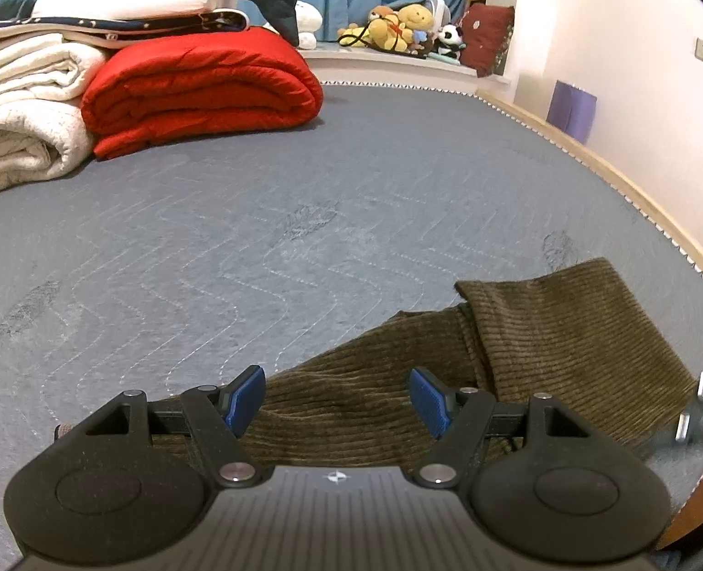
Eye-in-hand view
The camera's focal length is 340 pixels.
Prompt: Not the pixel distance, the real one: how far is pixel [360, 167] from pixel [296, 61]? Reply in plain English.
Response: It's about 296 mm.

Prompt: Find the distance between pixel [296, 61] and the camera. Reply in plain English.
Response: Its depth is about 592 mm.

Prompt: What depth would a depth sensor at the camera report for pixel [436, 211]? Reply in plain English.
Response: It's about 474 mm away.

